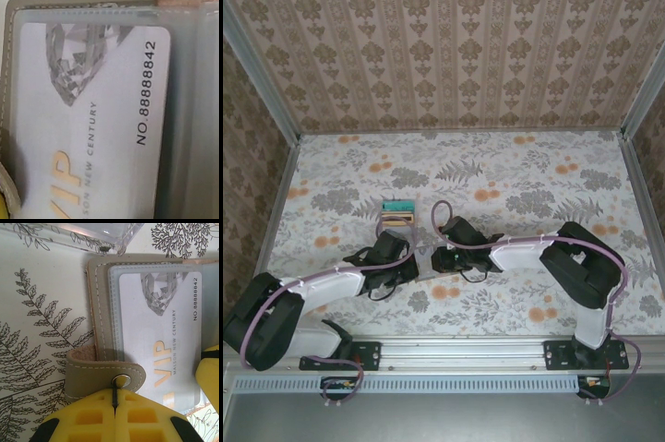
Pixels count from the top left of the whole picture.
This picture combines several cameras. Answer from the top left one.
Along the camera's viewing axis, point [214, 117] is 3.2in out.
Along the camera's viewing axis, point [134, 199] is 3.7in out.
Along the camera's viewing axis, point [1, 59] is 5.4in out.
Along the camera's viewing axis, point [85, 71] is 4.0in out.
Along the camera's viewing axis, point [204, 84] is 3.2in out.
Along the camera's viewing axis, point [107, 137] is 3.9in out.
